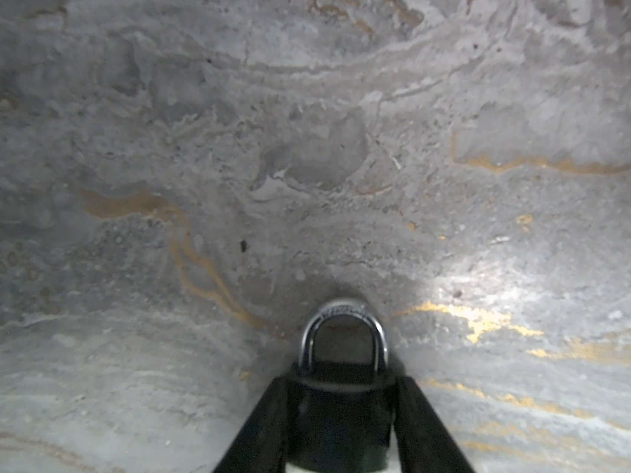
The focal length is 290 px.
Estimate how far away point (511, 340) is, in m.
0.092
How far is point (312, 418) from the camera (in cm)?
8.5
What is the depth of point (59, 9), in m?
0.080
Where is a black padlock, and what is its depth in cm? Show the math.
Position in the image: (343, 396)
Endpoints: (289, 386), (395, 386)
Apparent span = 395 - 289 = 106 px
Real span: about 3.2 cm
Depth = focal length * real span / apparent span = 290 * 3.2 / 106 = 8.8 cm
